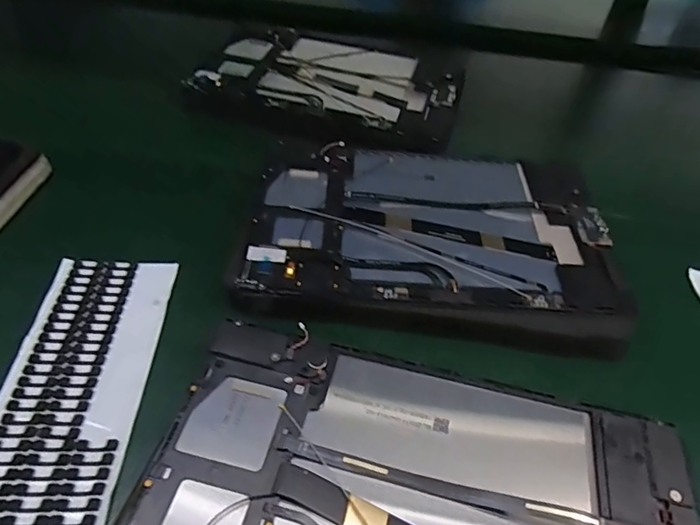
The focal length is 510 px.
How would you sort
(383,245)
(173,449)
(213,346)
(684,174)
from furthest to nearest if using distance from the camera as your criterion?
(684,174) → (383,245) → (213,346) → (173,449)

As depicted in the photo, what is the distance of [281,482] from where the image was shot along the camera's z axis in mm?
226

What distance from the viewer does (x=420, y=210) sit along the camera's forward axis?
13.97 inches

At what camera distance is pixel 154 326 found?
1.000ft

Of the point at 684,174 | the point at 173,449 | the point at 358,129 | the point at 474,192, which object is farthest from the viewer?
the point at 684,174

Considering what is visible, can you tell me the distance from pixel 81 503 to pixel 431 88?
424 millimetres

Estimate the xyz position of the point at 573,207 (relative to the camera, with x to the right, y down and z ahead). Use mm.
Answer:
(158, -39, 362)

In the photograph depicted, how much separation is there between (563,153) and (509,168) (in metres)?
0.718

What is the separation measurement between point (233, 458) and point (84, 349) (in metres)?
0.122

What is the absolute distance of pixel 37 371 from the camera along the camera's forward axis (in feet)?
0.920

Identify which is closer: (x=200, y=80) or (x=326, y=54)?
(x=200, y=80)

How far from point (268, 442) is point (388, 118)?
0.308m

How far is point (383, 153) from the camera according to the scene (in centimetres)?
39.8

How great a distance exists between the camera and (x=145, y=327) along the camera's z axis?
304mm

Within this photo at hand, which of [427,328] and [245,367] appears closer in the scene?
[245,367]

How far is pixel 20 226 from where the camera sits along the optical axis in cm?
35.9

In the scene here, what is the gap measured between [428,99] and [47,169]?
323 mm

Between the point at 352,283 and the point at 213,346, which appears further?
the point at 352,283

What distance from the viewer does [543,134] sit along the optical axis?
1006 millimetres

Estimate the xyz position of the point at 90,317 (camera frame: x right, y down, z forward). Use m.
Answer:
(-0.155, 0.033, 0.305)

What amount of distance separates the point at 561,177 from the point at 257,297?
89.2cm

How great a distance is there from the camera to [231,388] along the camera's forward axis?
0.257m

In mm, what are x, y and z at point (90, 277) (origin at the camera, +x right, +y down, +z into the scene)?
(-167, 10, 329)
